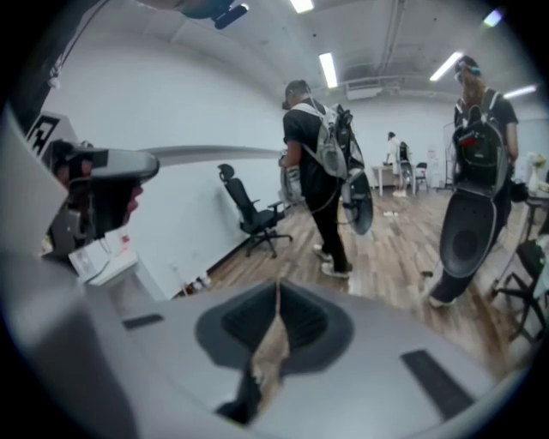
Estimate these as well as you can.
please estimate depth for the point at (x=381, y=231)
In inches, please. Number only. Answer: 59.4
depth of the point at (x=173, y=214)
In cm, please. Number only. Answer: 109.5
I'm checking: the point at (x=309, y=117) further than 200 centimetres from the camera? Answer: no
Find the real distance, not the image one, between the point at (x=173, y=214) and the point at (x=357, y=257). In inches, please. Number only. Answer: 77.2
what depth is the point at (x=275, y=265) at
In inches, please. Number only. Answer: 56.0
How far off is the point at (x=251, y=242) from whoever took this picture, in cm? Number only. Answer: 204.9
